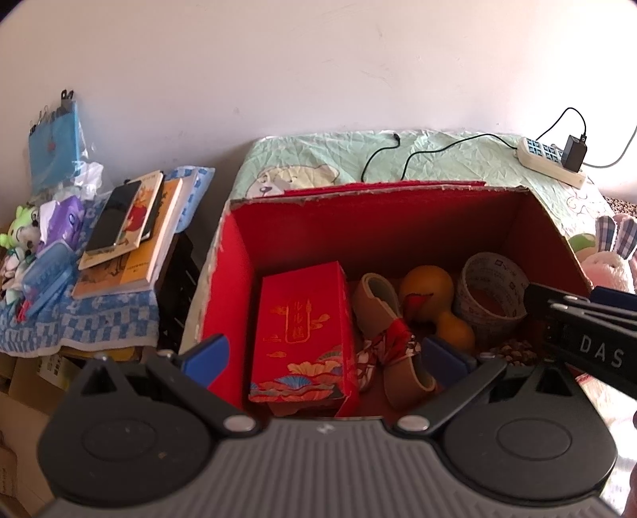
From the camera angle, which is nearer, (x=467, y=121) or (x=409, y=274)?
(x=409, y=274)

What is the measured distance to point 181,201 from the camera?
459 mm

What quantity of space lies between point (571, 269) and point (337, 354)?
212mm

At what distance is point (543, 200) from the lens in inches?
15.09

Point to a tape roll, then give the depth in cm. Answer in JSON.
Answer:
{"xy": [491, 295], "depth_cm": 29.6}

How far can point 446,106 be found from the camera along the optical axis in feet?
1.591

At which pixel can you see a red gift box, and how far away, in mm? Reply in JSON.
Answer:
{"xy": [304, 330], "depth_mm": 244}

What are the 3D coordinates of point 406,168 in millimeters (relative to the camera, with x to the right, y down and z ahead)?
(129, -163, 456)

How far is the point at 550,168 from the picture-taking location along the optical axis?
0.403m

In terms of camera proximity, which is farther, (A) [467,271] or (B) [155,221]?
(B) [155,221]

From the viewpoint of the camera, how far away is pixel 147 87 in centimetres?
42.8

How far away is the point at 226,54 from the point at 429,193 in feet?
1.480

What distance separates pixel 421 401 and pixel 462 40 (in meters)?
0.569

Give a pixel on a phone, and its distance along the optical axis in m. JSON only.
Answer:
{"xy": [113, 215], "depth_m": 0.391}

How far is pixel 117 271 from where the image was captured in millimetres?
360

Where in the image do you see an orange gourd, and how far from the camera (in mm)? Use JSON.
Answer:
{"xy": [430, 290], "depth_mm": 271}

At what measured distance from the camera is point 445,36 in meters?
0.374

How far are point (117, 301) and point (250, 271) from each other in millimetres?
227

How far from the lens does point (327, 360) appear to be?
222 millimetres

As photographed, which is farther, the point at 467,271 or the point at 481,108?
the point at 481,108

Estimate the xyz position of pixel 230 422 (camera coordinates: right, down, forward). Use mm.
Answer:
(-23, 36, 60)
